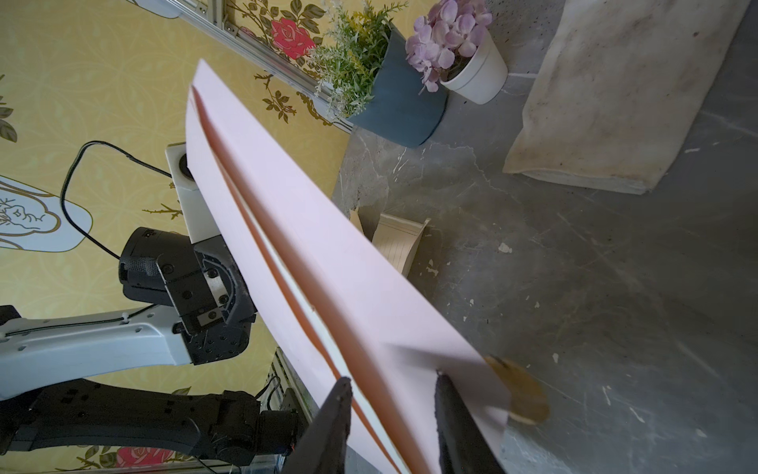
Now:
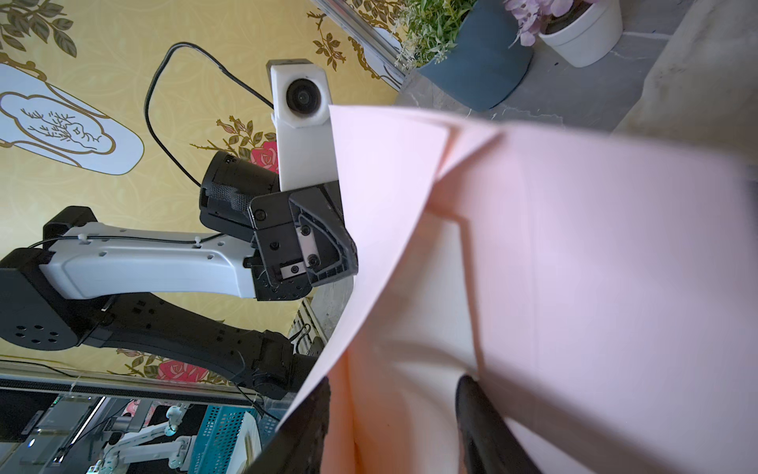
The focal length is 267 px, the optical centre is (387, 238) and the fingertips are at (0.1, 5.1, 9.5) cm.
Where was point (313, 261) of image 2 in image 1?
[224, 300]
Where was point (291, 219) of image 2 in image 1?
[198, 267]
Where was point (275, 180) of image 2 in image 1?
[189, 241]
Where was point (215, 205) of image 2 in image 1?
[135, 277]
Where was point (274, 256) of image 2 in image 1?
[188, 305]
